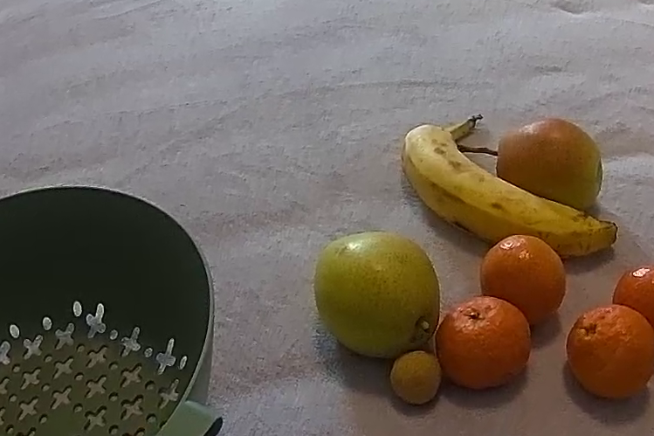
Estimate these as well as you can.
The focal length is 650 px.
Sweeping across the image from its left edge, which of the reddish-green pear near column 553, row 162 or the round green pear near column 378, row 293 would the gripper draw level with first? the round green pear
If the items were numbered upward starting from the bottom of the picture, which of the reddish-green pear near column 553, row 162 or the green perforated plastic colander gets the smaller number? the green perforated plastic colander
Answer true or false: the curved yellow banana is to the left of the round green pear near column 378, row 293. false
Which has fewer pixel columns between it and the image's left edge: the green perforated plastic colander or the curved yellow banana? the green perforated plastic colander
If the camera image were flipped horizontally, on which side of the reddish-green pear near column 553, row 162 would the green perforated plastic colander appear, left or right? right
